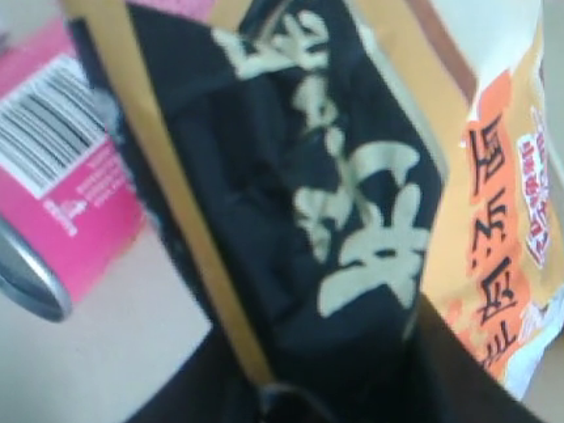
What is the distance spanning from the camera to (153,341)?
24.4 cm

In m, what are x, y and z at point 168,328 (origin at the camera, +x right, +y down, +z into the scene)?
(-0.042, 0.043, 0.247)

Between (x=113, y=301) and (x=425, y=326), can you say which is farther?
(x=113, y=301)

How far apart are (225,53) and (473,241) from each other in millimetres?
79

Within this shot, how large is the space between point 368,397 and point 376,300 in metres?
0.016

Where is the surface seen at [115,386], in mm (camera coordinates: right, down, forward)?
(-57, 60, 234)

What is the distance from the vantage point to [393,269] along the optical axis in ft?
0.283

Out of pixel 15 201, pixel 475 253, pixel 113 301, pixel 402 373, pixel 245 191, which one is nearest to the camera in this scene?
pixel 245 191

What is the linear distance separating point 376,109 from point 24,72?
0.127 meters

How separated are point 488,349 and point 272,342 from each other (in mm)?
80

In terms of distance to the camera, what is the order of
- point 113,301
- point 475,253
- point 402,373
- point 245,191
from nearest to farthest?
1. point 245,191
2. point 402,373
3. point 475,253
4. point 113,301

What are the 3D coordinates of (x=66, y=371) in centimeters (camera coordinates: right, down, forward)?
(-7.1, 5.3, 22.7)

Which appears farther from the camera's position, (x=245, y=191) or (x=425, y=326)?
(x=425, y=326)

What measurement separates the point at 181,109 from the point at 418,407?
5.0cm

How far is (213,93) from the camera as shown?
0.071 meters

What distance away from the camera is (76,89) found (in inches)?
7.01

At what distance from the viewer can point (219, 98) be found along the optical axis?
0.071m

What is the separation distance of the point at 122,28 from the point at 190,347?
19.7 centimetres

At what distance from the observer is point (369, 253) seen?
8.4 centimetres

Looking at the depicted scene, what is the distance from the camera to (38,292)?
0.663 feet

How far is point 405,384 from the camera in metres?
0.094

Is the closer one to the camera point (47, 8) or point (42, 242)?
point (42, 242)

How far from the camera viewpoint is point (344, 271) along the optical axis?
0.082 m
